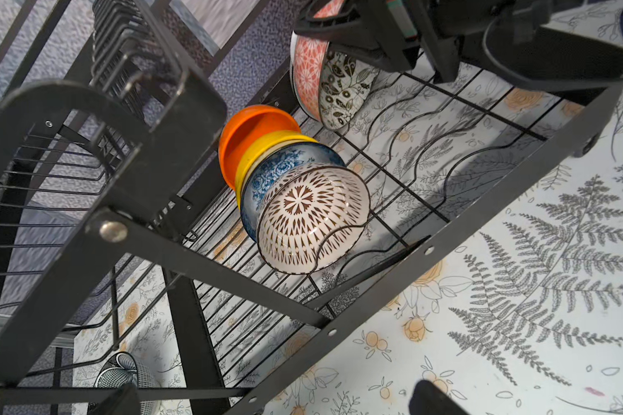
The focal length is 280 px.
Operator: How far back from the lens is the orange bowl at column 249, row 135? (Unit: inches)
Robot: 12.3 inches
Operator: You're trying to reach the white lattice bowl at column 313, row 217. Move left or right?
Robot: right
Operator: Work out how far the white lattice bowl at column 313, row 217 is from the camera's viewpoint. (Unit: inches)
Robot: 12.0 inches
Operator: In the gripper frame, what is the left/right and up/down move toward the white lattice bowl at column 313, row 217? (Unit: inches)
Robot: 1.8 inches right and 1.3 inches down
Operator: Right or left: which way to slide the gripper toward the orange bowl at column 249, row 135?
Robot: left
